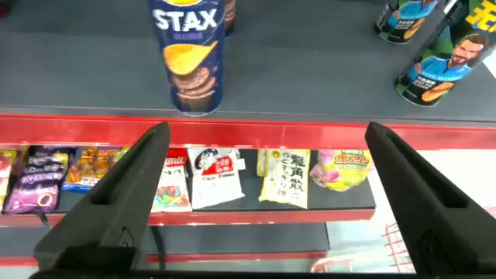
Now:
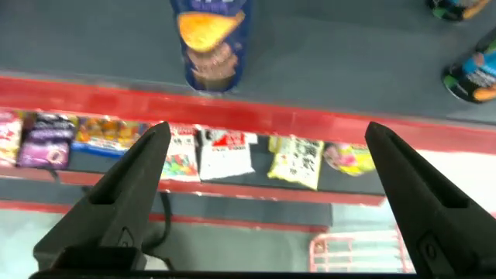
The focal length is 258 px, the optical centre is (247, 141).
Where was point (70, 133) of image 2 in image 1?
[60, 175]
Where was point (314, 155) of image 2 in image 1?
[300, 175]
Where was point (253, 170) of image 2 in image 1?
[243, 195]
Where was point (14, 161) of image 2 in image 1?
[1, 208]
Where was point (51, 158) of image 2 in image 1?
[41, 202]
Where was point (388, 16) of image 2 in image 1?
[344, 41]
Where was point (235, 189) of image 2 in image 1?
[229, 216]
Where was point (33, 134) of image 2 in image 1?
[23, 179]
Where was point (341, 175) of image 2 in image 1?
[329, 192]
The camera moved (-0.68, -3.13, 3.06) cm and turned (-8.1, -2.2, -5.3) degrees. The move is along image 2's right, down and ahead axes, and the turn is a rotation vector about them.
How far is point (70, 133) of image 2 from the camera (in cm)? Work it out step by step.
Same point in image 1: (60, 175)
Lens distortion: small
With the camera's turn undone = (60, 175) rotated by (8.1, 2.2, 5.3) degrees = (75, 122)
Parallax in y = 122 - 133 = -11 px
Pixels from centre = 122 - 141 = -19 px
Depth = (focal length * move down - pixels from centre * move ahead) / parallax = (258 * (-3.13) - (-19) * 3.06) / (-11) = (-807.54 - (-58.14)) / (-11) = -749.4 / (-11) = 68.1 cm
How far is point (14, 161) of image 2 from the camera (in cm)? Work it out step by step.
Same point in image 1: (1, 208)
Lens distortion: small
With the camera's turn undone = (1, 208) rotated by (8.1, 2.2, 5.3) degrees = (21, 148)
Parallax in y = 148 - 161 = -13 px
Pixels from centre = 148 - 141 = 7 px
Depth = (focal length * move down - pixels from centre * move ahead) / parallax = (258 * (-3.13) - 7 * 3.06) / (-13) = (-807.54 - 21.42) / (-13) = -828.96 / (-13) = 63.8 cm
